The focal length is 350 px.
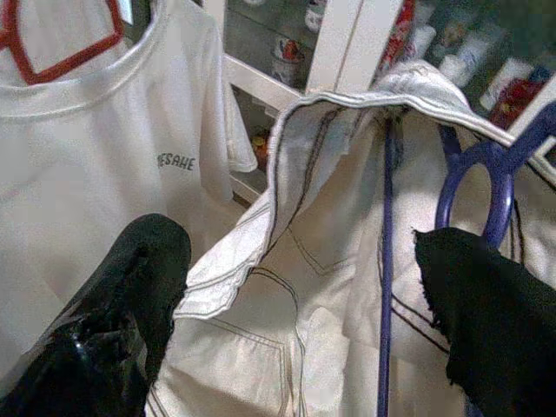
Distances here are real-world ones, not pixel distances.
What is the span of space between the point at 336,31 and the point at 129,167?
0.44m

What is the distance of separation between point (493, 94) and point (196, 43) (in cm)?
50.5

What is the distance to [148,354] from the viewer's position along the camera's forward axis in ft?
0.24

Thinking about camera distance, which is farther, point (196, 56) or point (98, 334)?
point (196, 56)

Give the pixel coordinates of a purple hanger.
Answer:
[487,187]

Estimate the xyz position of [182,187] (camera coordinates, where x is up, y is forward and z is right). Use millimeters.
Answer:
(24, 455, -122)

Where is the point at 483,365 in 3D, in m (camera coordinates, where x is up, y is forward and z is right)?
(-0.033, 0.073, 0.043)

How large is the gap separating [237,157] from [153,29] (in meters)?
0.26

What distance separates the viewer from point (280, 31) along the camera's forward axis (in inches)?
30.71

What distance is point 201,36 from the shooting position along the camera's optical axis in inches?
14.40

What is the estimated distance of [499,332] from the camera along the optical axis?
6.9 cm

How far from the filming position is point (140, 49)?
29.7cm

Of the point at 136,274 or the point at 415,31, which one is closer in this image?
the point at 136,274

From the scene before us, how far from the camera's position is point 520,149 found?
0.317 ft

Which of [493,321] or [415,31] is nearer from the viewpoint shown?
[493,321]

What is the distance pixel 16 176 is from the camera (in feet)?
0.85

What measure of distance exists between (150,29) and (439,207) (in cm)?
27.8

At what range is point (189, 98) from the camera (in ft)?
1.29
